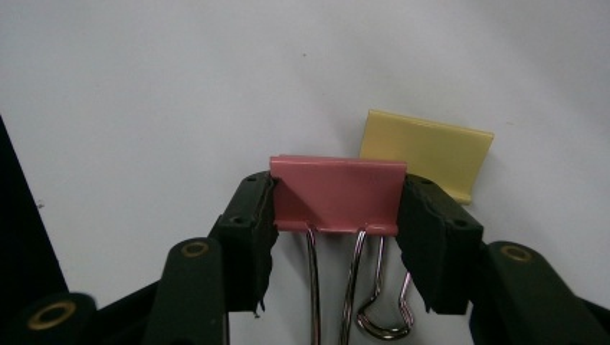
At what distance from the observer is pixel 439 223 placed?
0.066m

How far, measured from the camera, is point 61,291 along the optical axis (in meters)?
0.127

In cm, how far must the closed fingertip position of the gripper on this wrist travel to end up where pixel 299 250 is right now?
2.6

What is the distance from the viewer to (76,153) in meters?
0.142

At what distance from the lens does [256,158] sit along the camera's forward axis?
0.130m

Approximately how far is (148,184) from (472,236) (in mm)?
123

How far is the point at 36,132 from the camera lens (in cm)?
14.7

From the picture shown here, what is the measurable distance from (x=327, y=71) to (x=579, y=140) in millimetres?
101

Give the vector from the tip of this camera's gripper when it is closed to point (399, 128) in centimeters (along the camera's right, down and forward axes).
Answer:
(2.3, -2.2, -0.6)

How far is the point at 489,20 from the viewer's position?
0.134 meters

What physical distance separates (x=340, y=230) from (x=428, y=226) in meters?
0.024

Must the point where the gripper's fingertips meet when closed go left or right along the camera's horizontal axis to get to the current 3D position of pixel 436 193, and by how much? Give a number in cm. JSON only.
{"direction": "right", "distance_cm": 2.5}

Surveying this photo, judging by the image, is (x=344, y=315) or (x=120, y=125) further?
(x=120, y=125)

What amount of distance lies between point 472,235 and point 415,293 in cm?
5.5

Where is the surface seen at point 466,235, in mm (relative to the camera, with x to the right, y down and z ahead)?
(33, 13, 63)

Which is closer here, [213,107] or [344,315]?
[344,315]

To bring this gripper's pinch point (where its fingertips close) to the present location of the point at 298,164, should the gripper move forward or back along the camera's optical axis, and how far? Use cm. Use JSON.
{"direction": "back", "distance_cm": 3.0}

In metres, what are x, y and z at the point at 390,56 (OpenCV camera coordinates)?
(0.037, -0.050, 0.135)

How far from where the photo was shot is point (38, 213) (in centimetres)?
13.6

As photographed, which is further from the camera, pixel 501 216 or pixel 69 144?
pixel 69 144

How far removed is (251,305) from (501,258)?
0.052 meters

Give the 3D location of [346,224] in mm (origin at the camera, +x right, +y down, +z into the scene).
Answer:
(11, 14, 86)

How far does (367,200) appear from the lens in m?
0.084

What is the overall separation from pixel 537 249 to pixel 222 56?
0.490 feet

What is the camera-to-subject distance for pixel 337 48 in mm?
139
